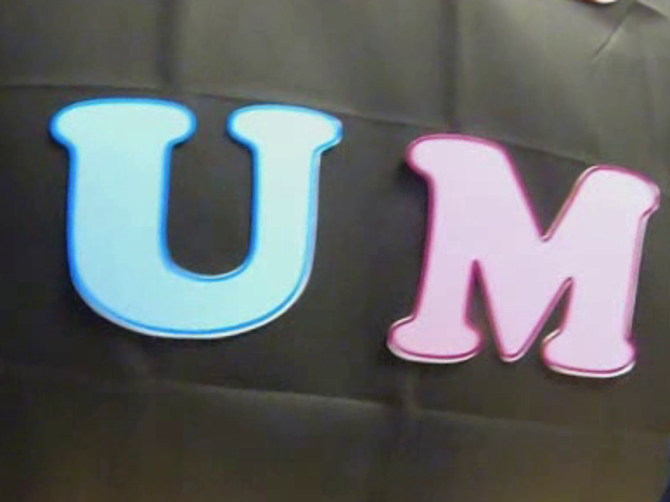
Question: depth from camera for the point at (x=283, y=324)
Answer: 646 mm.

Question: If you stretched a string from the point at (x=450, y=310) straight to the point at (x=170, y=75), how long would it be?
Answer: 461 mm.

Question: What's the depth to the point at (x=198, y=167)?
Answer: 621 mm.

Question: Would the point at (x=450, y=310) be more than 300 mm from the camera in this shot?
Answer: Yes.

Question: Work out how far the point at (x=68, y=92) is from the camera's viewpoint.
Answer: 594 mm.

